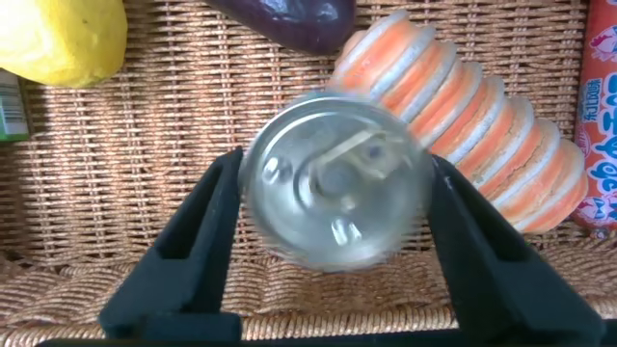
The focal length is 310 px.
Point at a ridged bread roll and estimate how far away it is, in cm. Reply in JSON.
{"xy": [463, 125], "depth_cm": 14.5}
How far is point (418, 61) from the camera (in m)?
0.139
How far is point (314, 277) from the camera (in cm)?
17.8
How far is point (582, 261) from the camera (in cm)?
17.9
